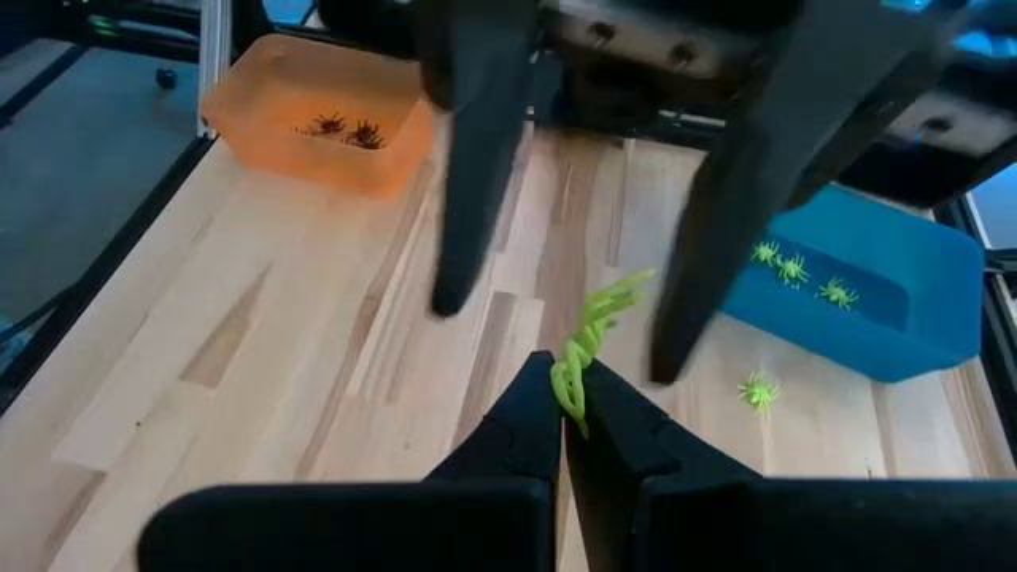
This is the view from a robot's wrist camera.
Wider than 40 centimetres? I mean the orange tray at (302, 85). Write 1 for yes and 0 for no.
0
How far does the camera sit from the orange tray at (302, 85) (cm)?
Roughly 53.4 centimetres
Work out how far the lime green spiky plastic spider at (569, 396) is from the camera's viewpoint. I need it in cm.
Roughly 8.6 centimetres
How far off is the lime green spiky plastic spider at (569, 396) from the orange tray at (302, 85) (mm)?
Roughly 555 millimetres
